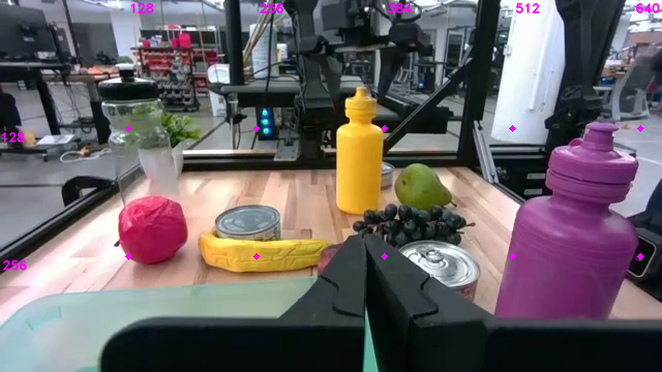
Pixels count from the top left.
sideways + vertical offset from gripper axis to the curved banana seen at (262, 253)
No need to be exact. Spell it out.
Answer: Left by ninety-four millimetres, down by one hundred forty-five millimetres
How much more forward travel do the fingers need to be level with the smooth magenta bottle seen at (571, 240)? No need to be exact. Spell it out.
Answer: Ninety-four millimetres
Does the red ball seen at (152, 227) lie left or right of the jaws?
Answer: Left
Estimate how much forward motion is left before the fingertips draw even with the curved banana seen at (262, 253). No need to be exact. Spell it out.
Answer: Two hundred thirty-nine millimetres
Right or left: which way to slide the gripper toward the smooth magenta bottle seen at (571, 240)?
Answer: Right
